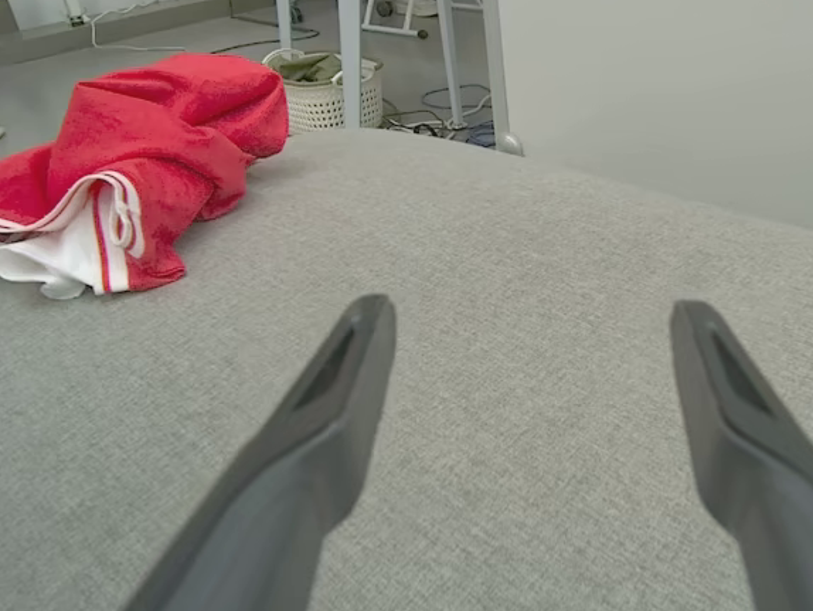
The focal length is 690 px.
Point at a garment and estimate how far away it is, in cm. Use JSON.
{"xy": [121, 150], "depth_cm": 40.5}
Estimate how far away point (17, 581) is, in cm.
23.0
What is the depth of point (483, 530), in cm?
22.3
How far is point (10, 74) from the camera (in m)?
2.48
